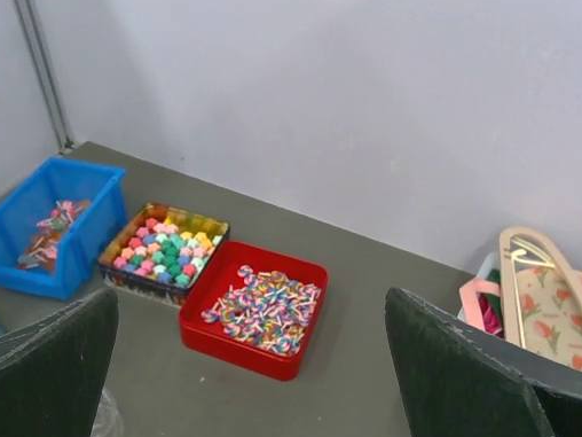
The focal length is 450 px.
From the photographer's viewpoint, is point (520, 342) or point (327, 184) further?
point (327, 184)

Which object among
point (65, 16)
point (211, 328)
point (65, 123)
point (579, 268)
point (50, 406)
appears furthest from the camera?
point (65, 123)

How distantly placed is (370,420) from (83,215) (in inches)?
20.57

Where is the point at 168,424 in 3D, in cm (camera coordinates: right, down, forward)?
(-15.9, 26.9, 56.3)

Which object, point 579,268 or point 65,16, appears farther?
point 65,16

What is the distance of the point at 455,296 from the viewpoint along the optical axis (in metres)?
0.776

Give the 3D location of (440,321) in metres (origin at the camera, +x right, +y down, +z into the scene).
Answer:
(0.037, 0.025, 0.111)

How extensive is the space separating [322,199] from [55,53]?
2.127 feet

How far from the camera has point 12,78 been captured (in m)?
0.907

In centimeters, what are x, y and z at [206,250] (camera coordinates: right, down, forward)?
(-14.9, 5.7, 78.4)

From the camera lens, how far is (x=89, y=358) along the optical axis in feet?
0.391

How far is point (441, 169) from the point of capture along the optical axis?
0.727 metres

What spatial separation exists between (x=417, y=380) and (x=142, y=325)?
0.627 meters

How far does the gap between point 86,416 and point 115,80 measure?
91.4 cm

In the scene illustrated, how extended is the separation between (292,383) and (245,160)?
1.466ft

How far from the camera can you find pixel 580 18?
0.546 m

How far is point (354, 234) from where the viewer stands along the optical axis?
875 millimetres

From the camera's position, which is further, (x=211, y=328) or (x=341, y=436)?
(x=211, y=328)

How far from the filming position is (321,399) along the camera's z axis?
609 mm

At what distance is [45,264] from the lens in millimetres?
737

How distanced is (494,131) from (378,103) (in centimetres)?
17.0

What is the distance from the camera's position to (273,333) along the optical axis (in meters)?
0.657

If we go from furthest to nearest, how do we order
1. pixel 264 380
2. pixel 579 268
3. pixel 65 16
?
pixel 65 16 > pixel 579 268 > pixel 264 380
